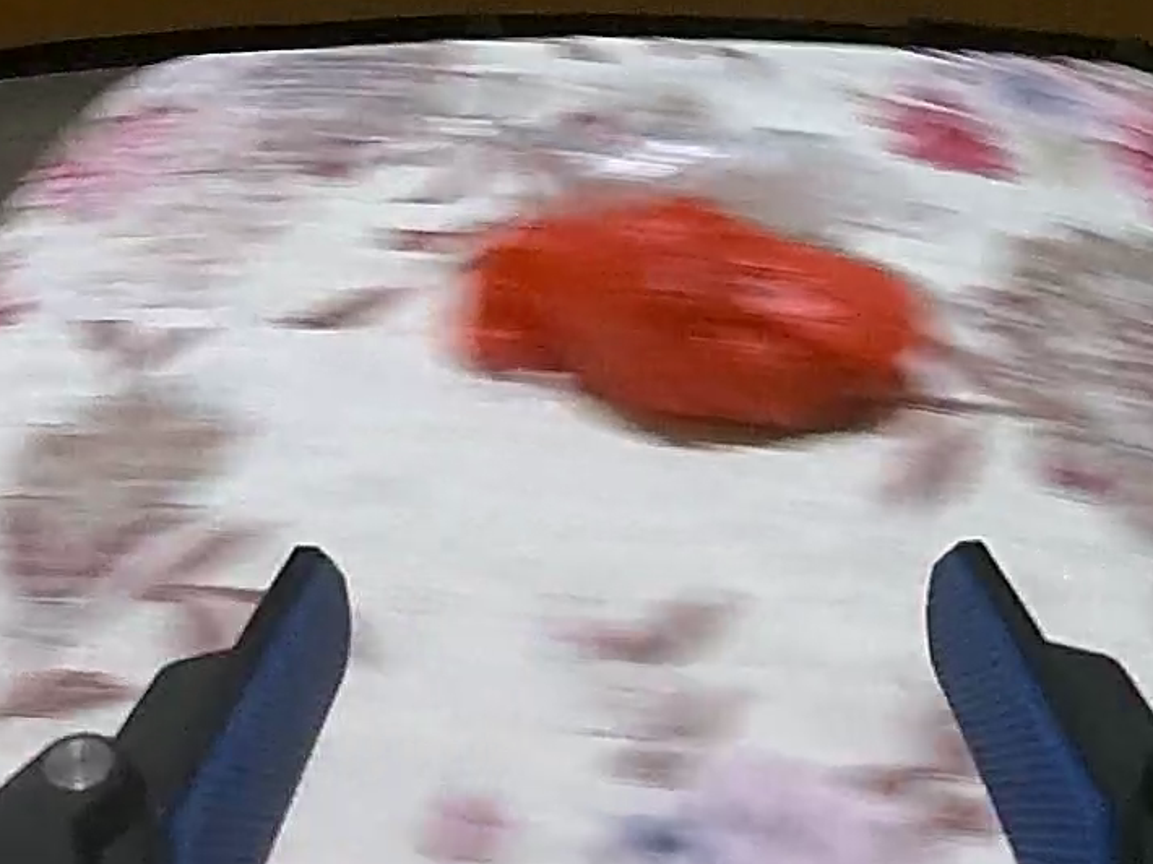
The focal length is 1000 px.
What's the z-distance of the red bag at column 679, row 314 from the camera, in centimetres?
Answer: I'd say 24.5 centimetres.
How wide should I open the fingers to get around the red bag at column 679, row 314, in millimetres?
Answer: The red bag at column 679, row 314: about 58 millimetres.
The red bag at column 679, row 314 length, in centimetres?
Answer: around 11.9 centimetres
